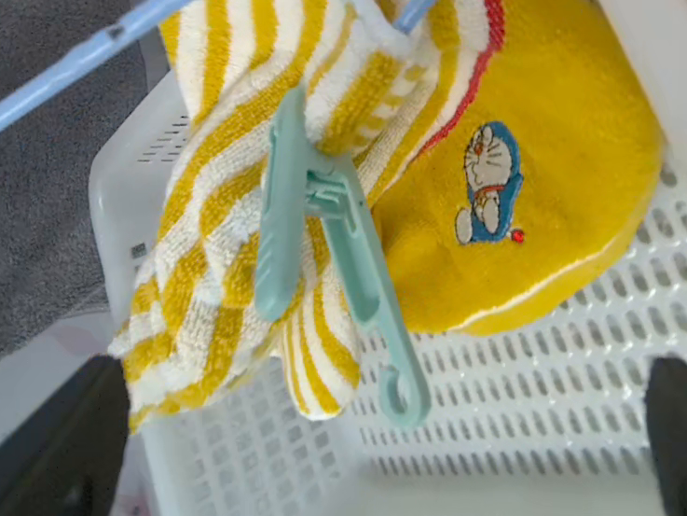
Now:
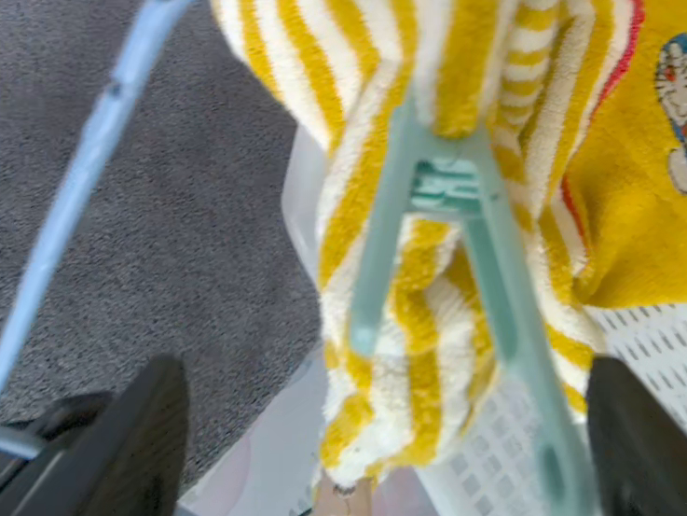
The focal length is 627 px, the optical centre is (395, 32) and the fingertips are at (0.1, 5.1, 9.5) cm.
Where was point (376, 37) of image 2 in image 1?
[277, 42]
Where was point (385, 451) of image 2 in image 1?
[170, 385]
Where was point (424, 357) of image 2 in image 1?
[233, 312]
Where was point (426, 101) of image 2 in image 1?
[319, 124]
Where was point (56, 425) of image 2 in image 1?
out of view
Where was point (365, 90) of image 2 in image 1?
[244, 79]
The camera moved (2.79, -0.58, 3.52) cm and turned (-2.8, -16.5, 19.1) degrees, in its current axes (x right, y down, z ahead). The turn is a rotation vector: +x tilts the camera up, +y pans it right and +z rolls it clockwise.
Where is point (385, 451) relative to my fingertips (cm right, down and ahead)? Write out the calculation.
Match in image 1: (170, 385)
Lens distortion: small, but non-square pixels can throw off triangulation
Estimated depth: about 15.5 cm
Right of the camera: about -0.2 cm
Down from the camera: about 9.7 cm
From the fingertips = (right, down, depth) - fingertips = (-0.2, 9.7, 15.5) - (0.1, 5.1, 9.5) = (-0.3, 4.6, 6.0) cm
Would closing now pinch that exact spot? no
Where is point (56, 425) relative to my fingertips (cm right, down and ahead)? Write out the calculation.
Match in image 1: out of view, so can't triangulate
Estimated depth: about 16.2 cm
Right of the camera: about -8.7 cm
Down from the camera: about 9.5 cm
From the fingertips = (right, down, depth) - fingertips = (-8.7, 9.5, 16.2) - (0.1, 5.1, 9.5) = (-8.8, 4.4, 6.7) cm
Would closing now pinch that exact spot? no
